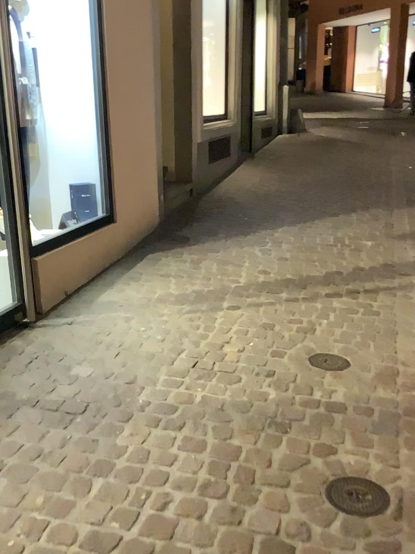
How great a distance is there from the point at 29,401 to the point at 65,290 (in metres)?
1.34

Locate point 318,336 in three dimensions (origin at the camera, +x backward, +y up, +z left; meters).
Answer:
(-3.20, -0.30, -0.56)

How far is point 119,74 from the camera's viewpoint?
450 cm

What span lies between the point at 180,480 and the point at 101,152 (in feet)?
9.22

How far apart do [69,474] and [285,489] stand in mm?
718

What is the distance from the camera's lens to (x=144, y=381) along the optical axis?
2743 millimetres

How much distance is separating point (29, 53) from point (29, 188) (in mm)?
908

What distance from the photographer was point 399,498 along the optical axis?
2.01 meters

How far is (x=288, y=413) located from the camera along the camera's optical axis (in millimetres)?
2500

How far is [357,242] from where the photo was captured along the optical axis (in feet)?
15.9

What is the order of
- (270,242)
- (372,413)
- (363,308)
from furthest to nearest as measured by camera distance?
1. (270,242)
2. (363,308)
3. (372,413)

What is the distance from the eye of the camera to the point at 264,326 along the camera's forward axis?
10.9 ft

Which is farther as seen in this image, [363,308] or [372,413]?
[363,308]

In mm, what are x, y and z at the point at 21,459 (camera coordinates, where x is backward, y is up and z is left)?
(-2173, -622, 638)

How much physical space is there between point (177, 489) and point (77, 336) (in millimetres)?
1332

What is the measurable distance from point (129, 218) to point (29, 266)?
1.45 m

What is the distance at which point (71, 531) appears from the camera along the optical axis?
1.86m

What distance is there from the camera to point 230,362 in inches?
115

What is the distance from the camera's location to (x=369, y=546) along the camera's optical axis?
71.4 inches

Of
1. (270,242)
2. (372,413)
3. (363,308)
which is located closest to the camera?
(372,413)

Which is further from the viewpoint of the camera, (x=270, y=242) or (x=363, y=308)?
(x=270, y=242)

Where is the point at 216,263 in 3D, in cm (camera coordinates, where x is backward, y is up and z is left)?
(-440, 9, -6)

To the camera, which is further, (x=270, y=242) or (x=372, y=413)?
(x=270, y=242)
